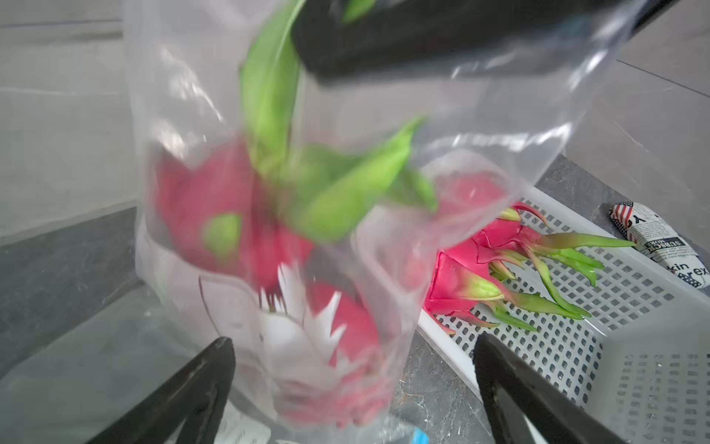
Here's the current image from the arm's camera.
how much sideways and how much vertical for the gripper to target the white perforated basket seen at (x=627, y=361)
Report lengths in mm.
right 330 millimeters and down 198 millimeters
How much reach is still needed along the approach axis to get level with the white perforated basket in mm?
128 millimeters
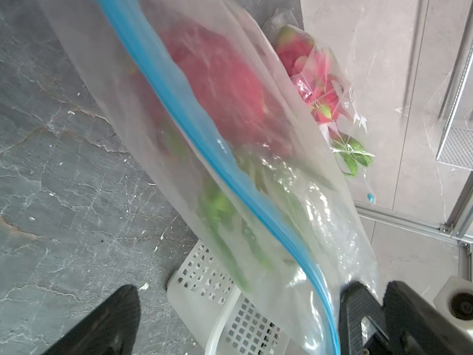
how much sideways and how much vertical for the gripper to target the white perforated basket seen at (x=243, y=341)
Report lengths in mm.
left 32 millimeters and down 387 millimeters
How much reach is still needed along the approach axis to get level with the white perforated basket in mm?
203 millimeters
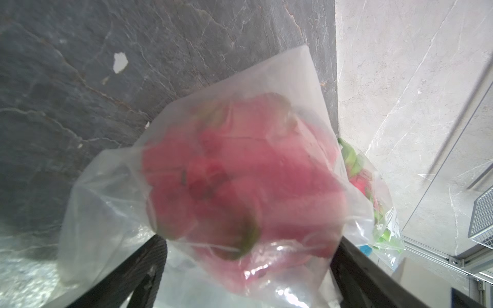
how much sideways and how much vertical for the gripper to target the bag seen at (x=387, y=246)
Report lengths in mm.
right 266 millimeters and down 214 millimeters
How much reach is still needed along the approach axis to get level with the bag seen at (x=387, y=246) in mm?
147 millimeters
